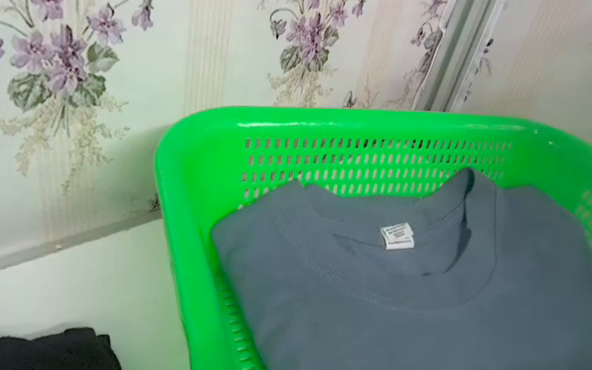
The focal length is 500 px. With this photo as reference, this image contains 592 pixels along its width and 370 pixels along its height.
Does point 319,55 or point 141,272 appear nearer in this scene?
point 141,272

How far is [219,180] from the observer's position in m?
0.335

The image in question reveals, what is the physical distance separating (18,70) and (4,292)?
0.127 m

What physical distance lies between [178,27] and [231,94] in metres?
0.079

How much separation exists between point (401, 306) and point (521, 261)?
12.0 centimetres

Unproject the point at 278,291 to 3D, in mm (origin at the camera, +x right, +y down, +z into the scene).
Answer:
(-12, 64, 325)

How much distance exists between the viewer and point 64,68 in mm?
311

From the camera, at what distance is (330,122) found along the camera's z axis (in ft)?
1.166

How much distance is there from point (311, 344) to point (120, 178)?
7.50 inches

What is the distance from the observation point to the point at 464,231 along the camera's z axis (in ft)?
1.328

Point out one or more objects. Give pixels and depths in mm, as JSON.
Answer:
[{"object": "slate grey-blue t-shirt", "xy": [430, 339], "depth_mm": 325}]

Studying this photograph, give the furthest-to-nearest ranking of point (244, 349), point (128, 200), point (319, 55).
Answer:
point (319, 55)
point (128, 200)
point (244, 349)

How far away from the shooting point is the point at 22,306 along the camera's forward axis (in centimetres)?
29.8

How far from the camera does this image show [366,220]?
377 mm

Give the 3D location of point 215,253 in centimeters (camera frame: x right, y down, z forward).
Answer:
(-5.7, 4.4, 34.7)

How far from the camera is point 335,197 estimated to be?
0.375 metres

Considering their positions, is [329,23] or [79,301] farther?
[329,23]

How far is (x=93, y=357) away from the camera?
0.263 metres
